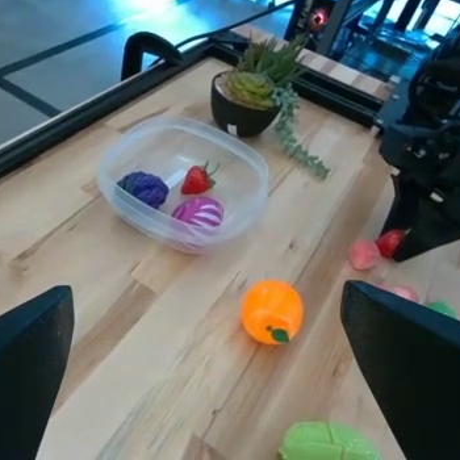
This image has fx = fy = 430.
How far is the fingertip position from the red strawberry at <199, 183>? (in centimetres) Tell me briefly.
Approximately 37.2 cm.
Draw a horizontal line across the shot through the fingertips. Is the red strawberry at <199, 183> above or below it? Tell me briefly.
In the shot, the red strawberry at <199, 183> is above the fingertips.
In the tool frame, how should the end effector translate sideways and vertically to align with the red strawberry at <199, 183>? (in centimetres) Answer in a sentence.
Move 2.4 cm right and 6.0 cm down.
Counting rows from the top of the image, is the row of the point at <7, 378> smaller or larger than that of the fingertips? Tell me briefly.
The row number is larger for the point at <7, 378>.
